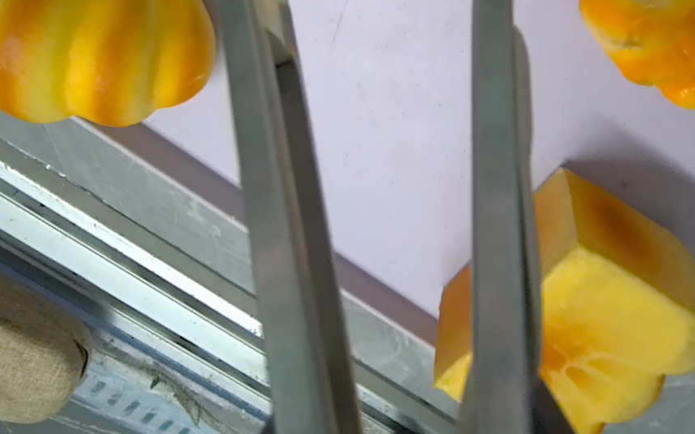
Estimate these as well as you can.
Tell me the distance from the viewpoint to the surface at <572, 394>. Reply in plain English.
About 8.6 inches.
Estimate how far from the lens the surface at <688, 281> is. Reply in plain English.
Maybe 7.8 inches.
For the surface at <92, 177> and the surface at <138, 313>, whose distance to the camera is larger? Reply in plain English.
The surface at <138, 313>, I'd say.
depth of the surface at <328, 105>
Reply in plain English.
Roughly 8.5 inches.
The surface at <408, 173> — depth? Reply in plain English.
Around 9.1 inches.
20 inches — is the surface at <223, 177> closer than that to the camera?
Yes.
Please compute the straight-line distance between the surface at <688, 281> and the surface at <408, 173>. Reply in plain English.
It's about 4.4 inches.
